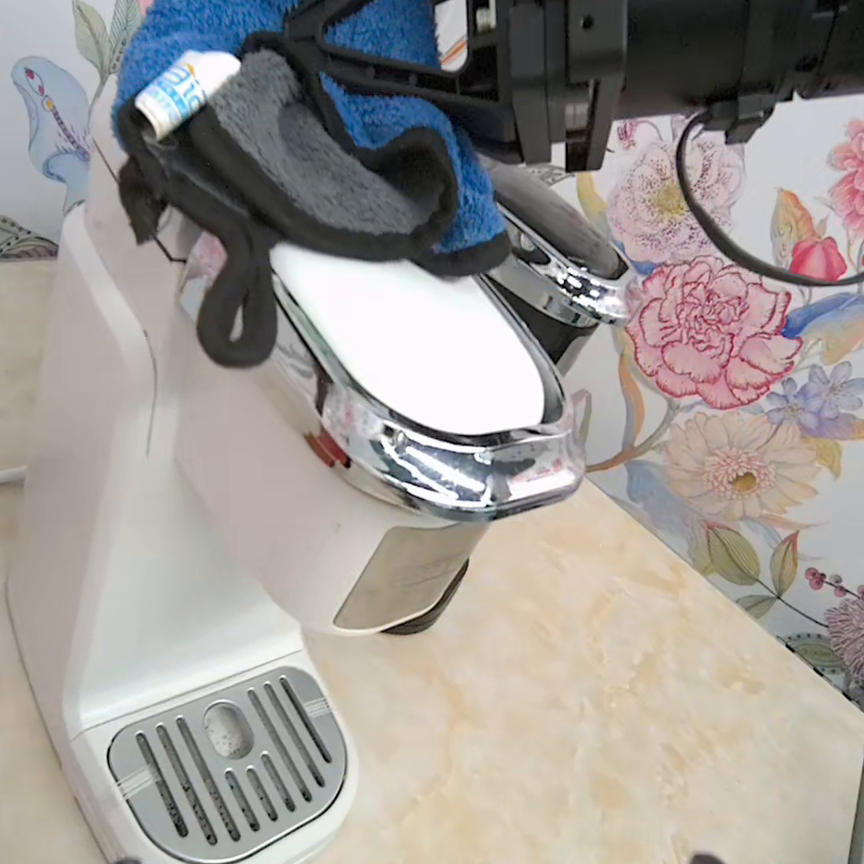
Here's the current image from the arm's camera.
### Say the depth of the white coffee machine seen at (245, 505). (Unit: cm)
20.8 cm

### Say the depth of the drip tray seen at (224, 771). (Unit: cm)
30.5 cm

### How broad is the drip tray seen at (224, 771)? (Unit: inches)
3.7 in

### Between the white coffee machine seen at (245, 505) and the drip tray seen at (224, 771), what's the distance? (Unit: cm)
14.9 cm

